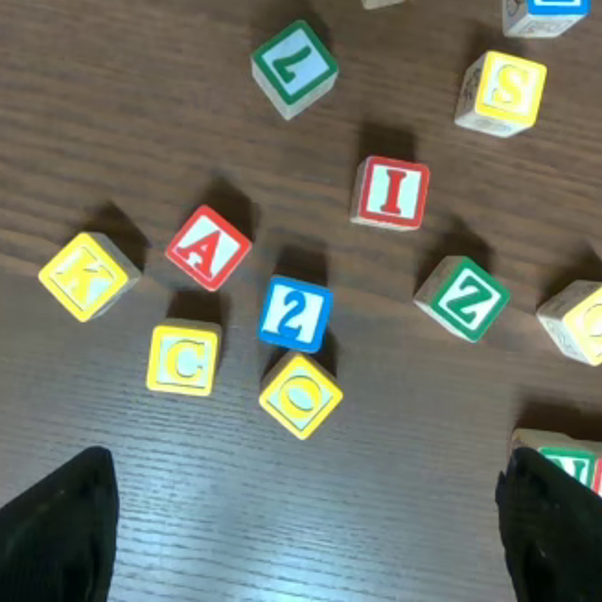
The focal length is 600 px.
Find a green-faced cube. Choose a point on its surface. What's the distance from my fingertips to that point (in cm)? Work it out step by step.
Where the fingertips would meet: pixel (298, 483), depth ≈ 9.5 cm
Green-faced cube: pixel (293, 65), depth ≈ 27.2 cm
Ahead = object depth − fingertip depth = 27.2 − 9.5 = 17.7 cm
Right of the fingertips ≈ -0.4 cm
Down from the fingertips ≈ -12.7 cm
Straight-line distance = √(ahead² + right² + down²) = √(17.7² + (-0.4)² + (-12.7)²) = 21.8 cm
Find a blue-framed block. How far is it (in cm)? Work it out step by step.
Pixel: (289, 337)
Edge pixels: (287, 346), (303, 282)
Apparent span = √((303 − 287)² + (346 − 282)²) = 66 px
Real span ≈ 3.0 cm
Depth = focal length × real span / apparent span = 600 × 3.0 / 66 = 27.3 cm
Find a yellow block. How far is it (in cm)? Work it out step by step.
Pixel: (302, 396)
Edge pixels: (271, 370), (326, 416)
Apparent span = √((326 − 271)² + (416 − 370)²) = 72 px
Real span ≈ 3.3 cm
Depth = focal length × real span / apparent span = 600 × 3.3 / 72 = 27.5 cm
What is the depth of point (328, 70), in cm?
27.3
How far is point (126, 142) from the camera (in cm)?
29.8
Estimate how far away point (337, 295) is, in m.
0.31
